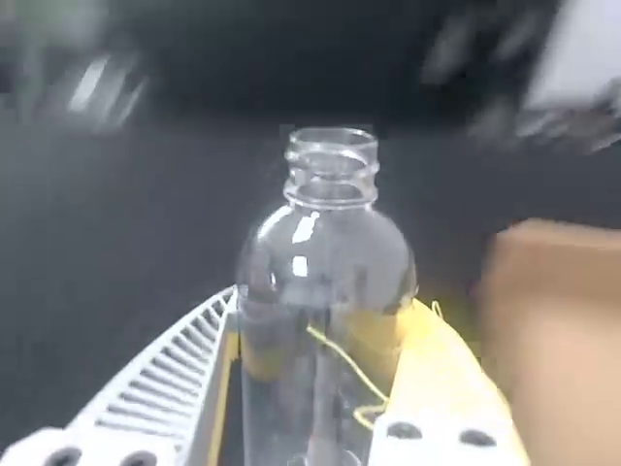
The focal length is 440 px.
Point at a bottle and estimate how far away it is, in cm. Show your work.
Location: (326, 269)
Edges: (239, 297), (412, 297)
Size in the image = 412 - 239 = 173 px
Real size: about 4.3 cm
Depth = focal length * real size / size in the image = 440 * 4.3 / 173 = 10.9 cm
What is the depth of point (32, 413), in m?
0.274
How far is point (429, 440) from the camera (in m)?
0.073
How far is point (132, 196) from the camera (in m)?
0.432
